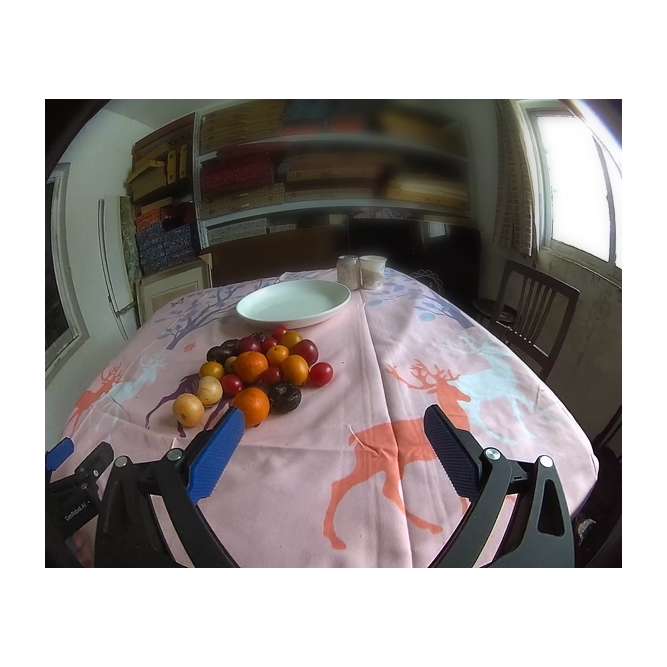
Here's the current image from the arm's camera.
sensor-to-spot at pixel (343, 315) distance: 0.461 meters.
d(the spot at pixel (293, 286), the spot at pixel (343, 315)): 0.200 meters.
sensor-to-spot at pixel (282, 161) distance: 1.055 meters.
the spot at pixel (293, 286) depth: 0.581 meters.
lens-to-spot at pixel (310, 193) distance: 1.093 meters.
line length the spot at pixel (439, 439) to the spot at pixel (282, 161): 1.628 meters.
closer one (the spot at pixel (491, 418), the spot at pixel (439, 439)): The spot at pixel (439, 439).
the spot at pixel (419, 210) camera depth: 1.277 meters.
